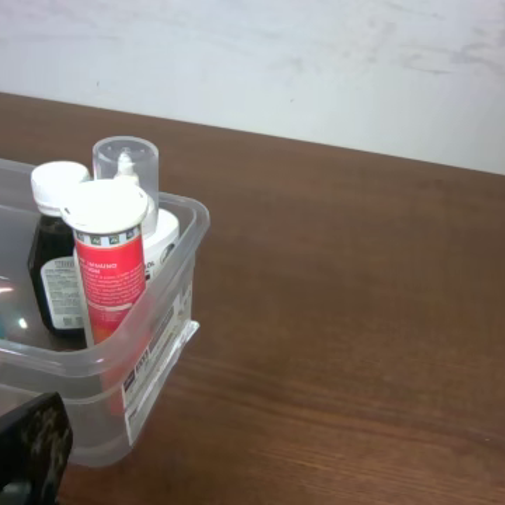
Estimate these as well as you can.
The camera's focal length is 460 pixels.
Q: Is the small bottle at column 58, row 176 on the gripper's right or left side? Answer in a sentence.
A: To reach the small bottle at column 58, row 176, the hand has to go left.
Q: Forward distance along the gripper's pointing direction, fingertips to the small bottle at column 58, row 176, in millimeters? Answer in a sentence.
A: In the gripper's forward direction, the gap from the tips to the small bottle at column 58, row 176 measures 169 millimeters.
